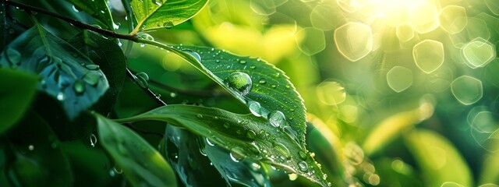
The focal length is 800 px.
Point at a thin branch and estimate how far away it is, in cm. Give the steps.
Pixel: (145, 89)
Edge pixels: (126, 71), (165, 105)
Size in the image = sqrt((165 - 126)^2 + (105 - 71)^2) = 52 px
True size ≈ 2.4 cm
Depth = focal length * true size / size in the image = 800 * 2.4 / 52 = 36.9 cm
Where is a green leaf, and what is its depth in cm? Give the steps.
Pixel: (256, 86)
Edge pixels: (178, 46), (306, 124)
Size in the image = sqrt((306 - 178)^2 + (124 - 46)^2) = 150 px
True size ≈ 6.7 cm
Depth = focal length * true size / size in the image = 800 * 6.7 / 150 = 35.7 cm
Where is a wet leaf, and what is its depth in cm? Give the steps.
Pixel: (104, 62)
Edge pixels: (89, 31), (118, 94)
Size in the image = sqrt((118 - 89)^2 + (94 - 31)^2) = 69 px
True size ≈ 3.0 cm
Depth = focal length * true size / size in the image = 800 * 3.0 / 69 = 34.8 cm
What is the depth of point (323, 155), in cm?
51.3
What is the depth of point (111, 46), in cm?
34.4
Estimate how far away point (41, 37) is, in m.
0.316
